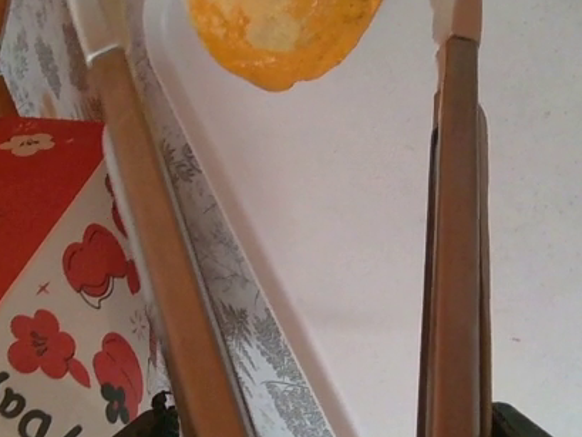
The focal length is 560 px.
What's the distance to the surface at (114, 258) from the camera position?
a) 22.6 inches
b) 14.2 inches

b

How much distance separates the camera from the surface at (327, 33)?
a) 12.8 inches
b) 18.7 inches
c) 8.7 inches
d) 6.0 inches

d

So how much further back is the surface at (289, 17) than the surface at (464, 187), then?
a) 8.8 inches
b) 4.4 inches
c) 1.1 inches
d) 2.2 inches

d

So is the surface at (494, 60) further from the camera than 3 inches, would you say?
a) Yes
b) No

a

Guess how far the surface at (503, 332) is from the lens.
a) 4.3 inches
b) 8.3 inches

b

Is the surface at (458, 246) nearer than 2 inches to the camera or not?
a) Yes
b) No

b

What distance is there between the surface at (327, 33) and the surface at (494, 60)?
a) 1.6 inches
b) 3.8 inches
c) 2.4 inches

c

